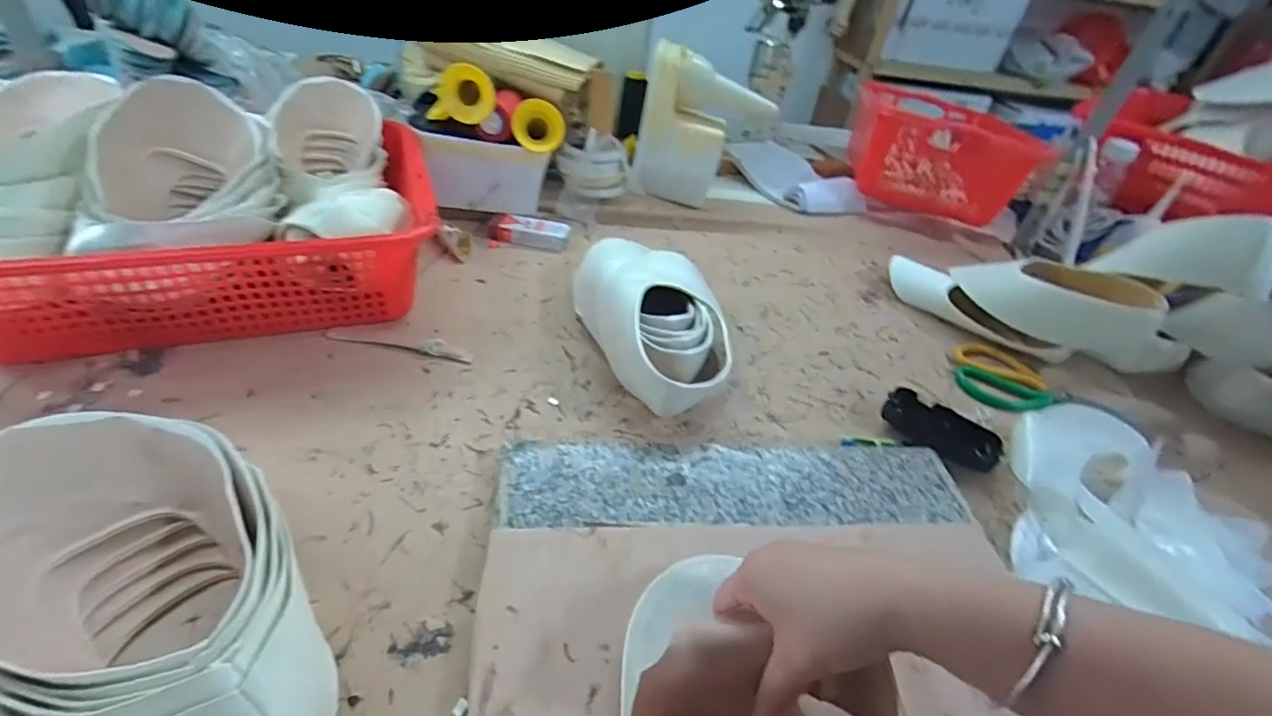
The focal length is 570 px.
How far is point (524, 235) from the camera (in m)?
0.760
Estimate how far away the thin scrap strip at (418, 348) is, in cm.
57.8
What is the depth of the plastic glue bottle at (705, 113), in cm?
82.6
